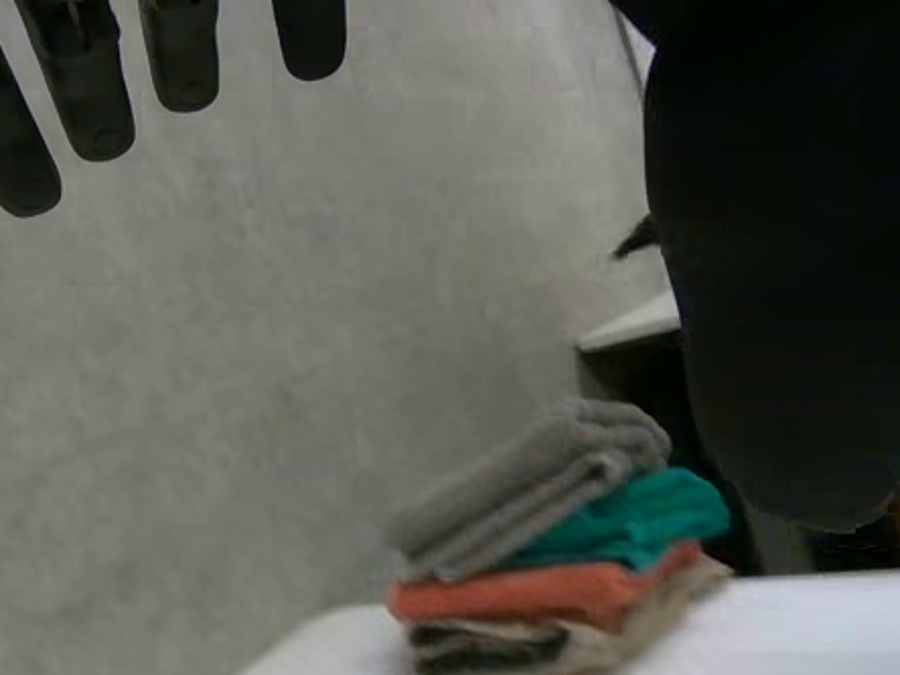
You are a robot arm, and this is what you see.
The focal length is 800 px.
Would rotating the camera to the left push the garment at [667, 505] further from the centre of view?
yes
To set a sponge in the opposite half of the image from the garment at [667, 505], should the robot put it in the right or left half?
left
